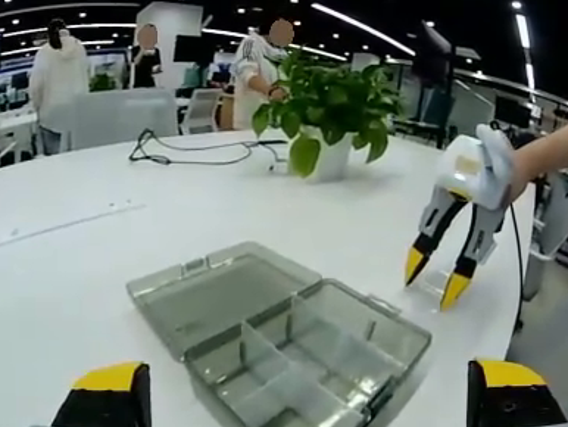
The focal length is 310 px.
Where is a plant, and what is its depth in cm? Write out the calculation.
Location: (331, 115)
Opposite edges: (261, 107), (391, 129)
Apparent size = √((391 − 261)² + (129 − 107)²) = 132 px
Physical size ≈ 30.5 cm
Depth = focal length × physical size ÷ apparent size = 310 × 30.5 ÷ 132 = 71.6 cm
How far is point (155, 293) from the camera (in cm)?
26.6
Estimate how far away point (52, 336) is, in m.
0.211
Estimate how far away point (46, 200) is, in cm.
46.3
